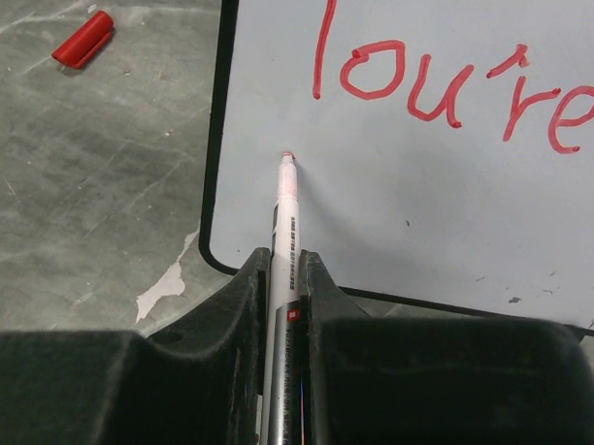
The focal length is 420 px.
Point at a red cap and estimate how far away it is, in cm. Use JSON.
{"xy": [76, 51], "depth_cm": 25.3}
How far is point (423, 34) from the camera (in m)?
0.149
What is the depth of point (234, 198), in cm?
20.2
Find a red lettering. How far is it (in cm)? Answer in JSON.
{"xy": [584, 90], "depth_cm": 16.1}
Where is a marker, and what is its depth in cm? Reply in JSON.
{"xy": [281, 381], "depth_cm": 10.8}
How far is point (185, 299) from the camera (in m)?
0.249
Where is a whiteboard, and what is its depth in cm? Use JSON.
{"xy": [542, 226], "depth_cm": 20.7}
